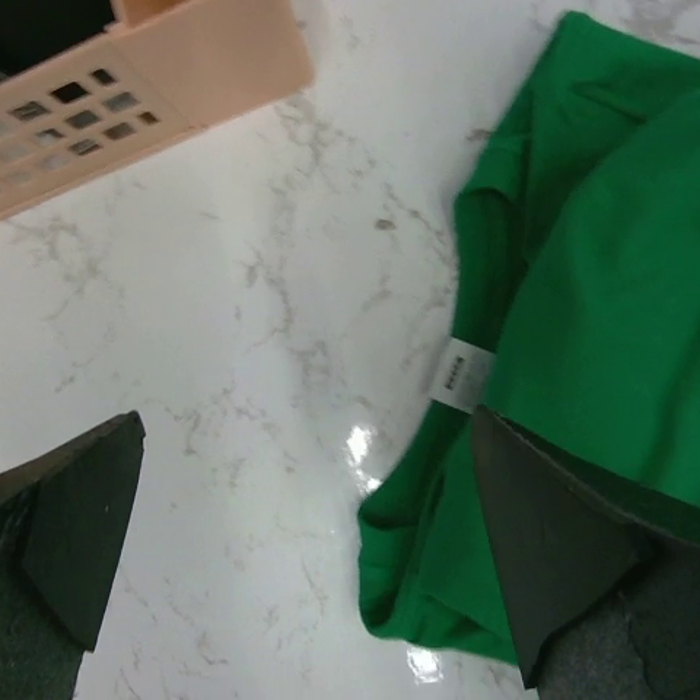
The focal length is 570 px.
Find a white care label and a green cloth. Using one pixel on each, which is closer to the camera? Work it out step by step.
White care label: at (465, 365), depth ≈ 27.0 cm
Green cloth: at (611, 210), depth ≈ 22.4 cm
Comparison: 22.4 < 27.0
Closer to the camera: green cloth
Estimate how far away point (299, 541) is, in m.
0.291
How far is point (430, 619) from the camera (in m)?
0.254
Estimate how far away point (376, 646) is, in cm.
28.1
